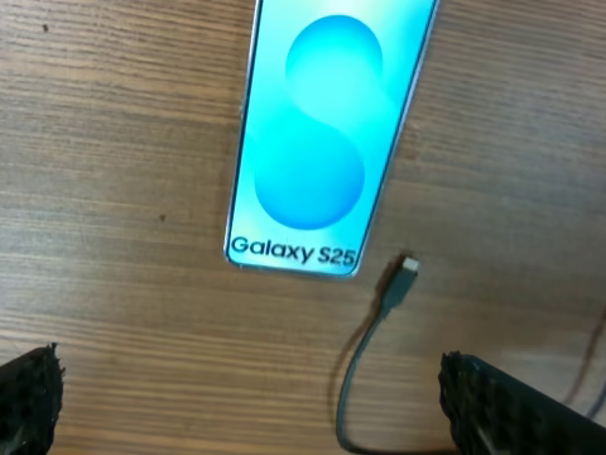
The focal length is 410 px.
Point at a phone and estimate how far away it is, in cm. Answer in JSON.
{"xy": [336, 48], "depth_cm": 16.7}
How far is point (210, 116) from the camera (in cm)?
18.5
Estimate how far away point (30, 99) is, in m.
0.178
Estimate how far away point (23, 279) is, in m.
0.219
